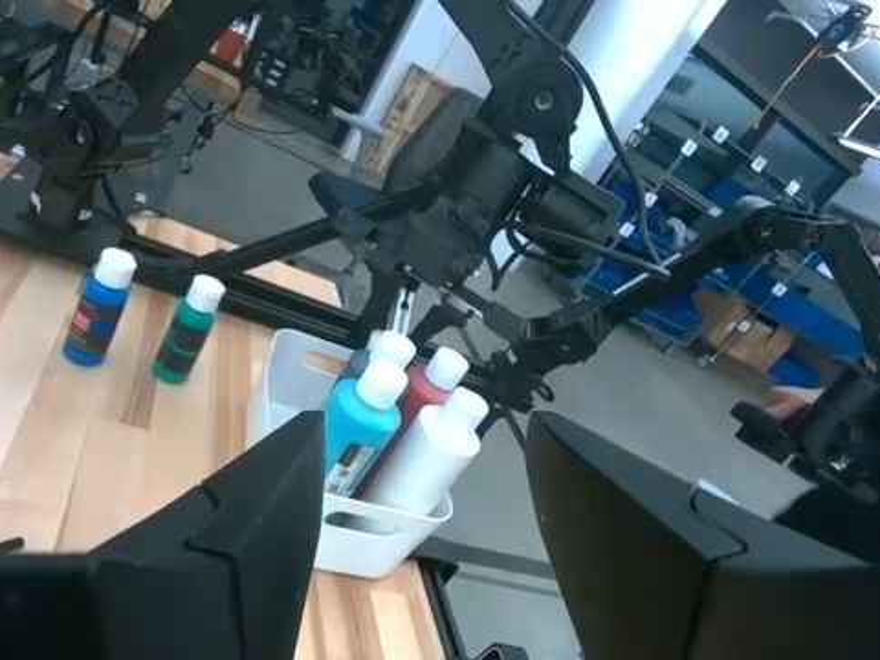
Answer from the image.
Query: How far is the blue bottle at <362, 424> displaced sideways from the gripper fingers?
Result: Left by 0.024m
Query: Looking at the image, does the white cap at <206, 292> sit to the right of the end effector?
Result: Nope
Query: How far must you still advance to be level with the white cap at <206, 292>?
Result: 0.378m
Query: Determine if the end effector, advanced 0.5m along its pointing direction, would still be short of the blue bottle at <362, 424>.
Result: Nope
